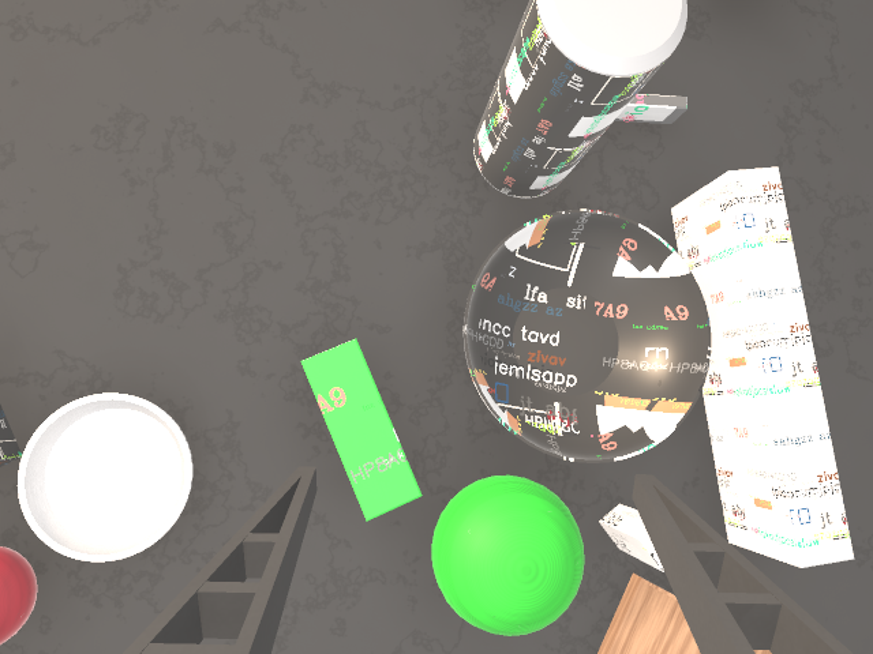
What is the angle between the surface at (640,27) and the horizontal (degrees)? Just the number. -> 0
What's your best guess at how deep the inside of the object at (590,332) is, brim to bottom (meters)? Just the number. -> 0.035
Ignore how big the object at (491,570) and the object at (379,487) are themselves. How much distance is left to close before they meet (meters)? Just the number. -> 0.015
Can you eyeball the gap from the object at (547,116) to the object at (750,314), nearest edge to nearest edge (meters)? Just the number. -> 0.061
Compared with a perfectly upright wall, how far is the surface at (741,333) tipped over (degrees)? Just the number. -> 0
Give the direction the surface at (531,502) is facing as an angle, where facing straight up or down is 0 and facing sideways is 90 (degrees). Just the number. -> 50
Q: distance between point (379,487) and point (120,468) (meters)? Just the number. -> 0.128
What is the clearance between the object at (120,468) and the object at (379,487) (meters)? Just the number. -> 0.063
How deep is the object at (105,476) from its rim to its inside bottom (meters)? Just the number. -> 0.010
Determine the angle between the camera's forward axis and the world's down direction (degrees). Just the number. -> 10
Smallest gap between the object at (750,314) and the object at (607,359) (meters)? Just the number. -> 0.012
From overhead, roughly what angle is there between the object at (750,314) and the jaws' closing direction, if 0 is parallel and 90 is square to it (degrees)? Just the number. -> 82
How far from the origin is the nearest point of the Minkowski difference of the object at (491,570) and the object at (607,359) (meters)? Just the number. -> 0.013
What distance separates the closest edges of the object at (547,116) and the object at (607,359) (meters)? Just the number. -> 0.019
